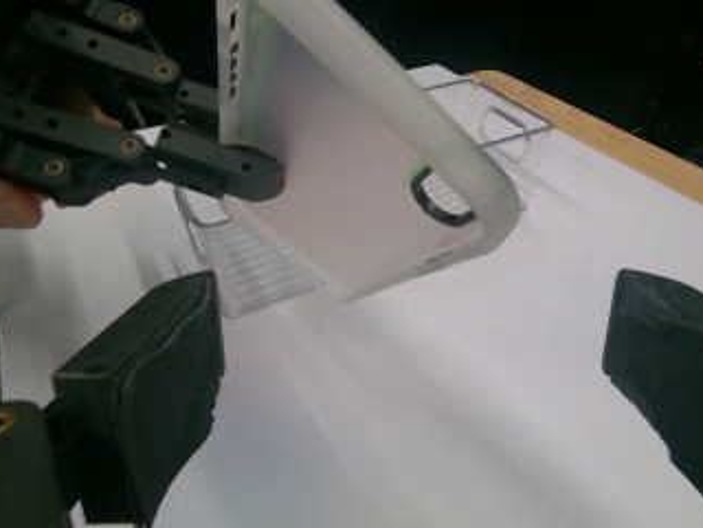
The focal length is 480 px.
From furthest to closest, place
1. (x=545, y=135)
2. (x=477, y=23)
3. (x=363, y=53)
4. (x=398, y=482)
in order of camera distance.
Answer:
(x=477, y=23), (x=545, y=135), (x=398, y=482), (x=363, y=53)

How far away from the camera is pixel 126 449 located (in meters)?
0.063

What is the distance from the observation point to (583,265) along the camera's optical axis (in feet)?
1.090

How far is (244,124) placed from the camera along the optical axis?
165mm

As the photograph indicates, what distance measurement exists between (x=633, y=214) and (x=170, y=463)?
0.403 m

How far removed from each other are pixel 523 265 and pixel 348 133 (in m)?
0.227

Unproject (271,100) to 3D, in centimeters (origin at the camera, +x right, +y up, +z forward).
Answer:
(-2.5, 5.1, 15.1)

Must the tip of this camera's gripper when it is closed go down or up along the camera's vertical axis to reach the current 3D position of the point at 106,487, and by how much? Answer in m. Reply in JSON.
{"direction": "down", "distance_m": 0.023}

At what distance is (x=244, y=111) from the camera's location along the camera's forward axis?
16.0 cm

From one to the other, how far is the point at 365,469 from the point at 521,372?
10.4 cm

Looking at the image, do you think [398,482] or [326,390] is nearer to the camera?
[398,482]

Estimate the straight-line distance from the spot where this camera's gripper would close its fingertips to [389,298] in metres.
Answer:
0.198

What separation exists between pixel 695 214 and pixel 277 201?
1.180 ft

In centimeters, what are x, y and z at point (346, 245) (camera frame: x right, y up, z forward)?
(-0.2, 0.8, 19.4)

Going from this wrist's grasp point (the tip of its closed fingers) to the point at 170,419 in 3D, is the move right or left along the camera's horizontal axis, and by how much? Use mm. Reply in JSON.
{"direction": "left", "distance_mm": 41}

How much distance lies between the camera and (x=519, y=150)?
1.192ft

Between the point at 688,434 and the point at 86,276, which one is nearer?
the point at 688,434

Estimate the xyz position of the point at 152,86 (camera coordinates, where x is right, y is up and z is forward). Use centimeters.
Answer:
(-6.9, 6.2, 16.9)

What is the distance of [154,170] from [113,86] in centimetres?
4.0

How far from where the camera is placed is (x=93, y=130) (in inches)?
6.03

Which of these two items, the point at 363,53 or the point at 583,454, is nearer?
the point at 363,53

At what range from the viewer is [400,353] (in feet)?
0.909

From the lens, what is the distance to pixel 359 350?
0.278 meters

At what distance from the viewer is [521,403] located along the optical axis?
25.2cm

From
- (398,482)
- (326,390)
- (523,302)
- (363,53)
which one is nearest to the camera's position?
(363,53)

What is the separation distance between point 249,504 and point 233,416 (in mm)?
46

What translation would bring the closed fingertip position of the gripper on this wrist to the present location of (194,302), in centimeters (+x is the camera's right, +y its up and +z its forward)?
(-4.1, 0.0, -2.9)
